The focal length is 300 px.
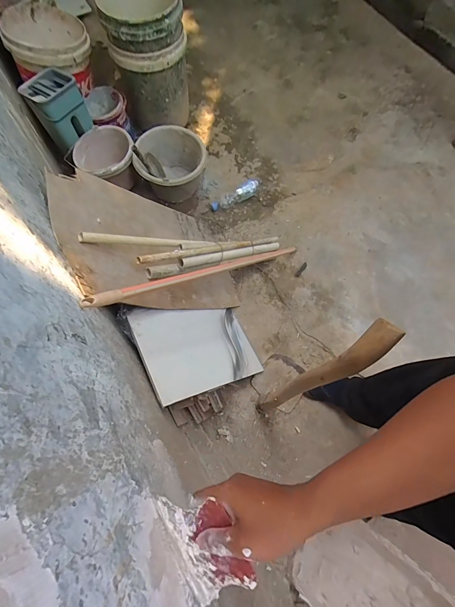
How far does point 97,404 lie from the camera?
1.244 ft

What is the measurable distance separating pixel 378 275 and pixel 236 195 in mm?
721

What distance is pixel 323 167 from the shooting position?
1.514 meters

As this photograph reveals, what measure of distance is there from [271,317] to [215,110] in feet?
4.093

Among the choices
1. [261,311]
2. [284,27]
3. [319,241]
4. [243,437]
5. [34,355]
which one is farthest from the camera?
[284,27]

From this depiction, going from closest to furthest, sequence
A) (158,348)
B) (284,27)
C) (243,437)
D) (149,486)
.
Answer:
(149,486) → (158,348) → (243,437) → (284,27)

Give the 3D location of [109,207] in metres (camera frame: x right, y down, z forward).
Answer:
(-0.335, -0.273, 0.847)

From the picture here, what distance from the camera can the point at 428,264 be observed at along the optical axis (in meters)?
1.332

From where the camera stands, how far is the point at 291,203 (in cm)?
141.2

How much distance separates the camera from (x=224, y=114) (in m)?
1.681

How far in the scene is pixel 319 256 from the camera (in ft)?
4.306

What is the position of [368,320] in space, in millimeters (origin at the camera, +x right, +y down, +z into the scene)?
(568, 70, 1209)

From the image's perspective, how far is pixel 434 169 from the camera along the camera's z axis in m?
1.558

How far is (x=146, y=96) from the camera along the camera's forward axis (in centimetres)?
135.6

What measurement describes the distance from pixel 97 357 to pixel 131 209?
600 mm

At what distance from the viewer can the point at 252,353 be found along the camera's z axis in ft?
3.729

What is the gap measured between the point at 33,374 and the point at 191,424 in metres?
0.726

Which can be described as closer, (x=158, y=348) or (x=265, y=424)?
(x=158, y=348)

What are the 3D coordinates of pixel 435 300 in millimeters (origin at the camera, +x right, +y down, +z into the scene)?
(877, -12, 1273)

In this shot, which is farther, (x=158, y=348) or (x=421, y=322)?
(x=421, y=322)

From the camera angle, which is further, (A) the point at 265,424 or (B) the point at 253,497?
(A) the point at 265,424

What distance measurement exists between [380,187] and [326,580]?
5.145 feet

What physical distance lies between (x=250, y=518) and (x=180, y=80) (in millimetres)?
1662
